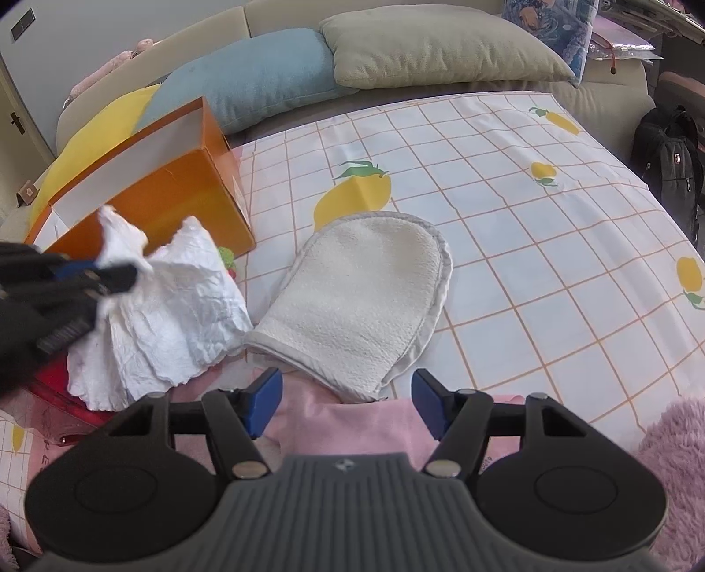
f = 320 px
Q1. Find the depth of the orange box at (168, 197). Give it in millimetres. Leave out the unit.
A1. 228

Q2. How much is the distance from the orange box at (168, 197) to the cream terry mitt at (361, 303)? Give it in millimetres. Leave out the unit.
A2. 174

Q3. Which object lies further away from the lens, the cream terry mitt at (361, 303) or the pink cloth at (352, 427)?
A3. cream terry mitt

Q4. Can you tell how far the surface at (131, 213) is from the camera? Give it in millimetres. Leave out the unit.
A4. 220

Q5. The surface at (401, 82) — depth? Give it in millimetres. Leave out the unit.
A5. 442

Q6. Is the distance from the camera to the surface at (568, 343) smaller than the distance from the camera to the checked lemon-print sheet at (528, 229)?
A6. yes

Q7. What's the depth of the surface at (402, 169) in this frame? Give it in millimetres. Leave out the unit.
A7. 330

